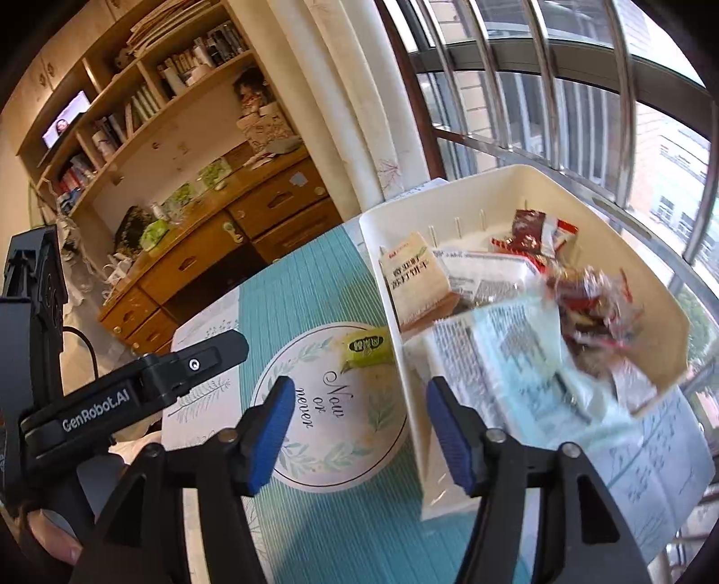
Q: what's the gap in depth from the pale blue packet located at (517,360) to the small green snack packet located at (366,346)
A: 0.140 metres
Q: how far away is the cream cracker box located at (416,279) from the camera in this shot
A: 0.259 metres
Q: how far behind the point at (436,397), depth-wise, is the white bin located at (485,193)?
A: 0.209 metres
Q: Estimate the true distance between the cream cracker box located at (416,279) and the white bin located at (485,193).
A: 0.172 metres
Q: Depth to the point at (335,494), please.
A: 0.216 metres
